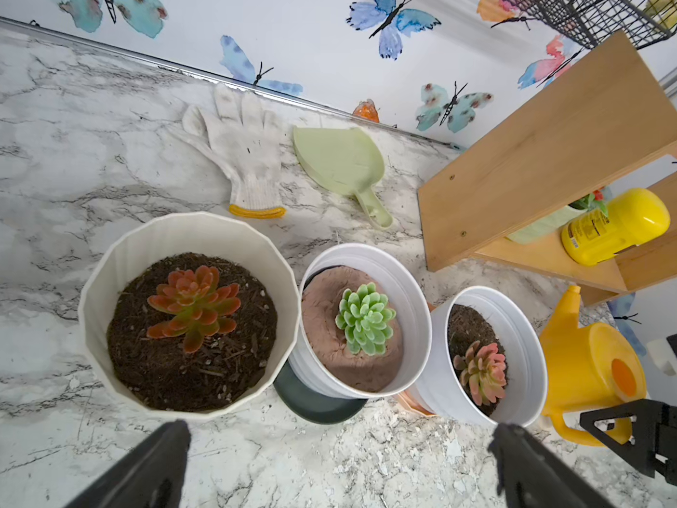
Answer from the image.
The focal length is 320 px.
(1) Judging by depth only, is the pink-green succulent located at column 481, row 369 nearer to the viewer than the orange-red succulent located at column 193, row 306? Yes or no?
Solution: No.
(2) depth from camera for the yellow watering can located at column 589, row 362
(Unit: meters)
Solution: It's about 0.365 meters away.
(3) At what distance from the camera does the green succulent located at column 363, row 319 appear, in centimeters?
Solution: Around 28.4 centimeters.
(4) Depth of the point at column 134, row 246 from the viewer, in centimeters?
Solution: Somewhere near 23.5 centimeters.
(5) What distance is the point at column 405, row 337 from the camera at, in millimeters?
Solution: Its depth is about 327 millimeters.
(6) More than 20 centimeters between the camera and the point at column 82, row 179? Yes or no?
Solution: Yes.
